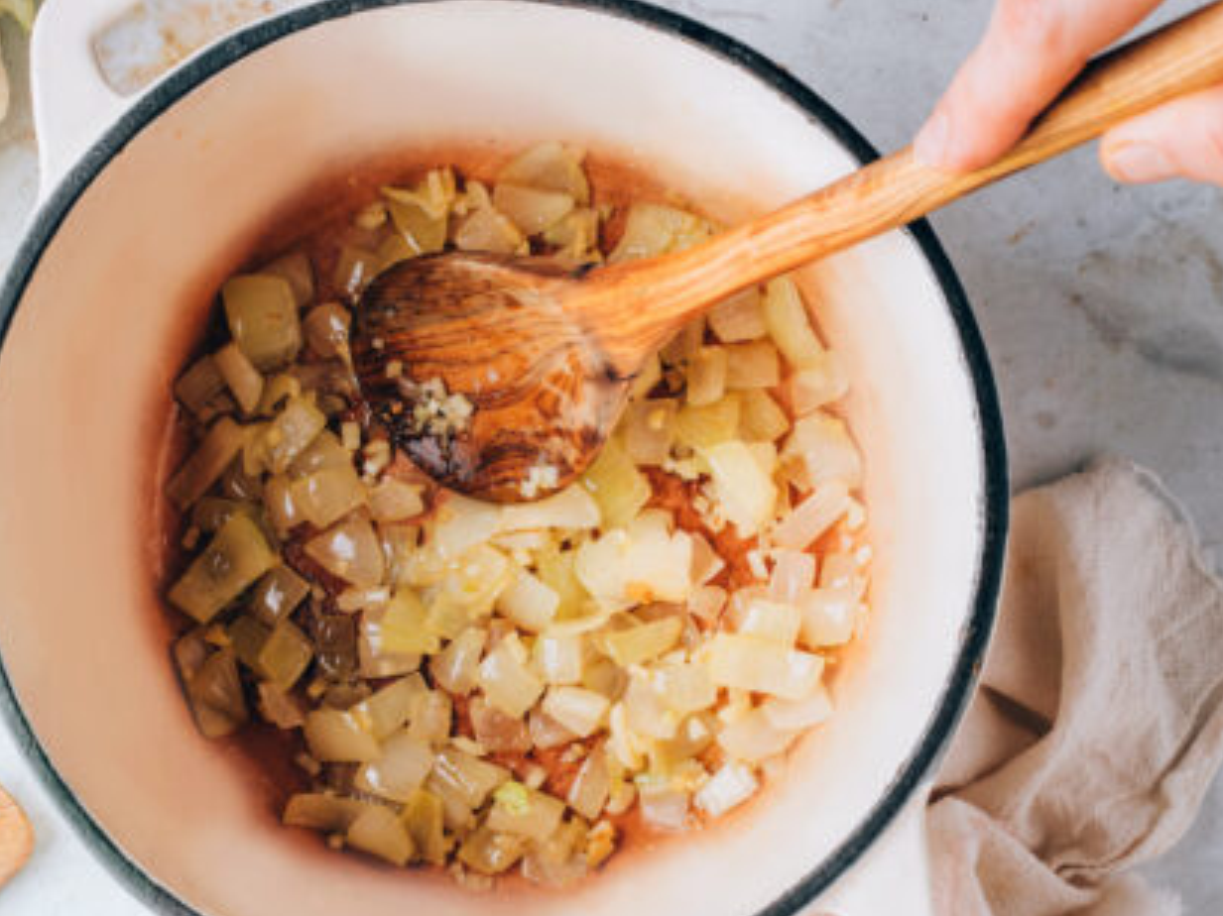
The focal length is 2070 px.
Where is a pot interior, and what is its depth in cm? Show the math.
Pixel: (120, 417)
Edge pixels: (40, 239), (906, 765)
Size in the image = sqrt((906 - 40)**2 + (765 - 239)**2) = 1013 px
Real size ~ 22.4 cm
Distance = focal length * real size / size in the image = 2070 * 22.4 / 1013 = 45.8 cm
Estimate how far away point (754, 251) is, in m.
0.422
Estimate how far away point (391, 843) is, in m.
0.485
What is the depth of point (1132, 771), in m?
0.516
